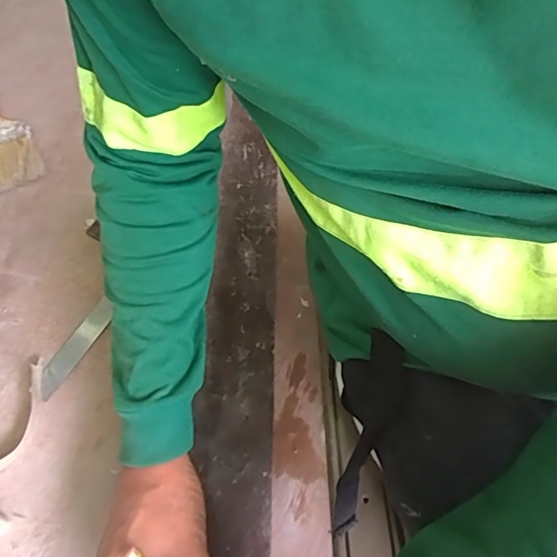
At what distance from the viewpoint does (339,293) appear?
39.3 centimetres

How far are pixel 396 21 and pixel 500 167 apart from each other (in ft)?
0.260

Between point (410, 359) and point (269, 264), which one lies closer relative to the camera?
point (410, 359)

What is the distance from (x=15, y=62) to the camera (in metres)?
0.798

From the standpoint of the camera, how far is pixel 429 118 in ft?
0.690

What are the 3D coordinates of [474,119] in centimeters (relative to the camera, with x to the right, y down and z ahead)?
(8.7, -7.1, 20.8)

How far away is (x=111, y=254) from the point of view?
40.0cm

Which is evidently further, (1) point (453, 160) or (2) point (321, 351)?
(2) point (321, 351)

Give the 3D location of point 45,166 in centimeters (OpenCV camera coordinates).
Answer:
(-31.7, -15.6, 67.3)

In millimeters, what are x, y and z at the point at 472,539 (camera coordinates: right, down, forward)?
(105, 138, 278)

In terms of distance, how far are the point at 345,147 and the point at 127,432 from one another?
298 millimetres

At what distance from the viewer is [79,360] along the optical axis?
0.544 m

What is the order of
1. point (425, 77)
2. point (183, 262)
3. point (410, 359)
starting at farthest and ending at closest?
1. point (183, 262)
2. point (410, 359)
3. point (425, 77)

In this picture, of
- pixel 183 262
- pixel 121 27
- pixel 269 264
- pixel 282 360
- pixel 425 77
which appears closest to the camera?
pixel 425 77

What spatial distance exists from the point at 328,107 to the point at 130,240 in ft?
0.768

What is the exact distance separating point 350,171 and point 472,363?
14.2 cm

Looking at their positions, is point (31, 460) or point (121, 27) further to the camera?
point (31, 460)

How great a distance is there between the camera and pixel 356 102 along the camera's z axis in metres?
0.213

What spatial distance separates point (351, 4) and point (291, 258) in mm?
416

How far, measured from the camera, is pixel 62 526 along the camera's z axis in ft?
1.544

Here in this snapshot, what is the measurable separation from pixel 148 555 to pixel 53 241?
38.7 cm

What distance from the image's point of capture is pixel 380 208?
27.9 cm

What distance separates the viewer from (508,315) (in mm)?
268
